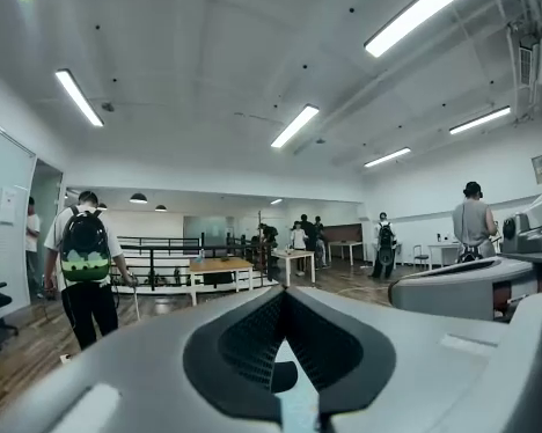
(1) Estimate the distance from the camera to point (270, 95). Round it. Tell me briefly.
Solution: 2.6 m, roughly.
(2) Estimate the distance from the camera to point (124, 214). Round it. Tell me briefly.
Solution: 5.4 m, roughly.
(3) Estimate the distance from the camera to point (297, 63). Round it. Tell me briefly.
Solution: 1.9 m, roughly.
(4) Estimate the distance from the camera to point (300, 280). Round it. Tell me briefly.
Solution: 4.0 m, roughly.
(5) Estimate the distance from the camera to point (148, 115). Round it. Tell me briefly.
Solution: 2.8 m, roughly.
(6) Estimate the distance from the camera to point (241, 42). Round it. Tell me briefly.
Solution: 1.6 m, roughly.
(7) How far from the camera would you say point (159, 70) is? Round it. Answer in a sentence.
Solution: The depth is 1.8 m.
(8) How far apart are point (159, 70) and point (241, 42) in real space, point to point? Round it. Tell me briefly.
Solution: About 1.3 m apart.
